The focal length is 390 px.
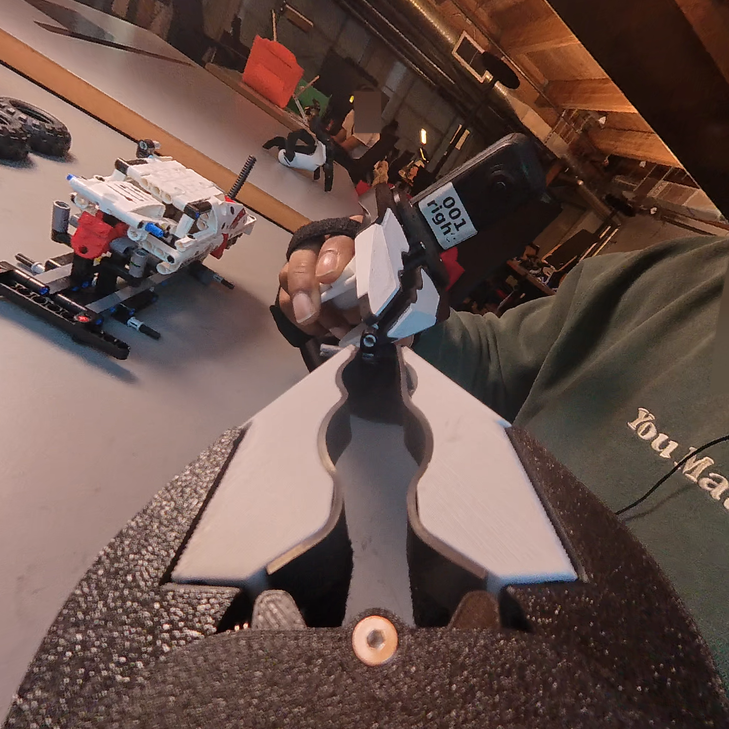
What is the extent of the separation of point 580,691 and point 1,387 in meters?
0.253

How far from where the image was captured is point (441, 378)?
115 mm

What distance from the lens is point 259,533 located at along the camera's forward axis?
7.0 cm

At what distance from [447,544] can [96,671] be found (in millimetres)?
53

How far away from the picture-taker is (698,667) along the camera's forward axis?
0.047m

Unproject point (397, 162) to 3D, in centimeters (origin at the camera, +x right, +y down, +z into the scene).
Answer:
(39.5, -220.4, 450.5)

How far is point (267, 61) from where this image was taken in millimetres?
2661

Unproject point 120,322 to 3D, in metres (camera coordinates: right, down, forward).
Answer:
(-0.163, -0.026, 0.277)

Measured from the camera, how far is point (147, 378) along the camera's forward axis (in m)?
0.250

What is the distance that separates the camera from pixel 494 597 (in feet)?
0.192

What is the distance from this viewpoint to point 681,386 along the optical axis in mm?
252

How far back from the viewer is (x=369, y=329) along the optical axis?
0.555 feet

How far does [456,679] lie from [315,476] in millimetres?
45

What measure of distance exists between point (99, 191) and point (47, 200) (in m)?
0.154

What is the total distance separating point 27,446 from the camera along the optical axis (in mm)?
182

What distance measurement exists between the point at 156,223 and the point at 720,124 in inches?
204.33

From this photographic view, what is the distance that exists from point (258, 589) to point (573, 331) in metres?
0.390

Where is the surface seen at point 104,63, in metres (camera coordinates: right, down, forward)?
(-0.402, -0.465, 0.677)
